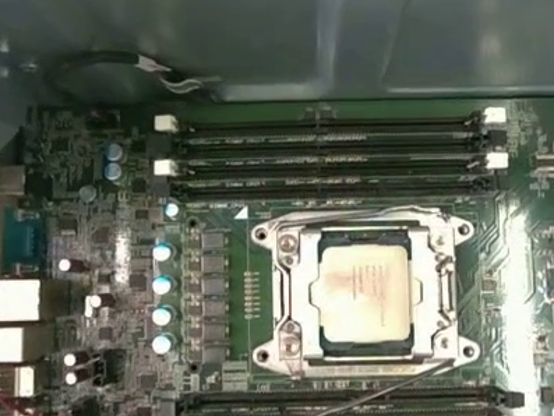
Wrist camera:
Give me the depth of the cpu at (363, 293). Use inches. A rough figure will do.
about 10 in
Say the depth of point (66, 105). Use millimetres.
about 267 mm
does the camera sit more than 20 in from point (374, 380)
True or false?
false
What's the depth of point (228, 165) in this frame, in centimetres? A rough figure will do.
about 26 cm
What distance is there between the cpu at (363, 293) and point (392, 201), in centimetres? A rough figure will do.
about 5 cm
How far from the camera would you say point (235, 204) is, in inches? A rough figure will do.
about 10 in
